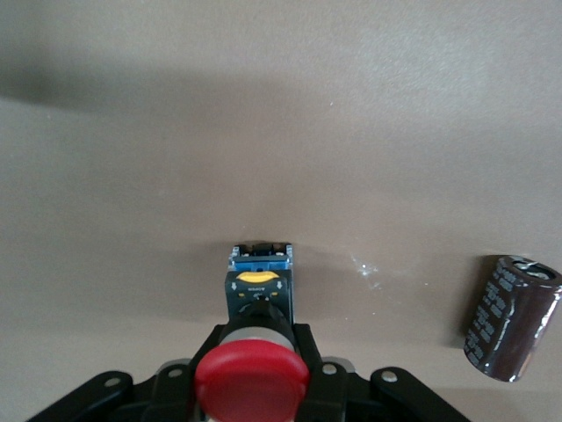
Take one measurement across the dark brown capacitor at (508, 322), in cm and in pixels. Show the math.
Real size ≈ 6.4 cm
Edges: (485, 374), (536, 262)
Apparent size = √((536 - 485)² + (374 - 262)²) = 123 px
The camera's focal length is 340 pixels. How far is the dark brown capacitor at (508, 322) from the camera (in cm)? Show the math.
Depth = focal length × real size / apparent size = 340 × 6.4 / 123 = 17.7 cm
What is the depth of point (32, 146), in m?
0.152
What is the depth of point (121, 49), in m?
0.139
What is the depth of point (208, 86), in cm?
14.6
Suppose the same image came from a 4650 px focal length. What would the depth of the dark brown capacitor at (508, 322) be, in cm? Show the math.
Depth = focal length × real size / apparent size = 4650 × 6.4 / 123 = 242.0 cm
